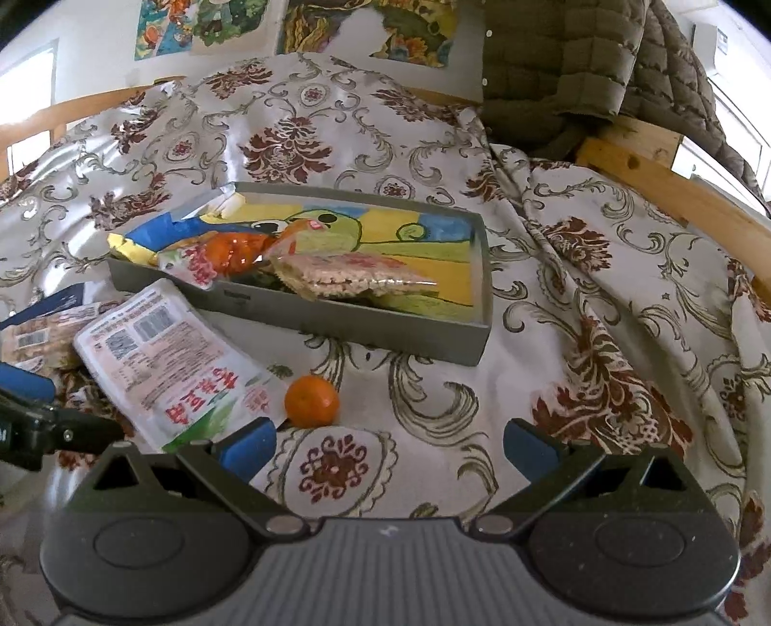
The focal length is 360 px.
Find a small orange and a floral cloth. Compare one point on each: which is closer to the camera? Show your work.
Small orange: at (312, 400), depth ~ 20.6 cm
Floral cloth: at (602, 337), depth ~ 25.0 cm
Compare the depths: 20.6 < 25.0
Closer to the camera: small orange
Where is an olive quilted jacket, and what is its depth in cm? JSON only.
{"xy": [578, 63], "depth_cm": 45.6}
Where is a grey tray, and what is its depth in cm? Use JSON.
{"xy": [385, 328], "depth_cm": 23.9}
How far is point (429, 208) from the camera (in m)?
0.43
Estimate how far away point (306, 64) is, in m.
0.63
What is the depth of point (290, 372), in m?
0.24
